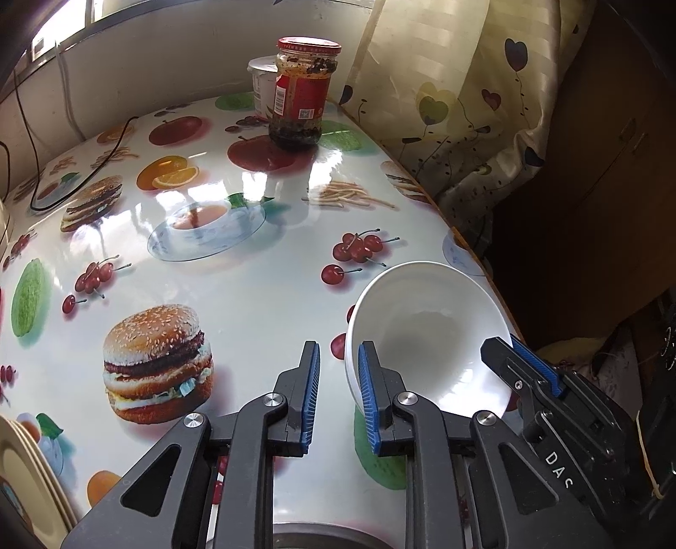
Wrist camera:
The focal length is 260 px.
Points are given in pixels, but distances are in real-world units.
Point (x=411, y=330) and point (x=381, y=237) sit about 11.0 cm from each other.
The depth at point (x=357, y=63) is 32.7 cm.
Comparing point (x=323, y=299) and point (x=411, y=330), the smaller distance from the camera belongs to point (x=411, y=330).
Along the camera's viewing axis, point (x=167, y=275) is 17.4 cm out.
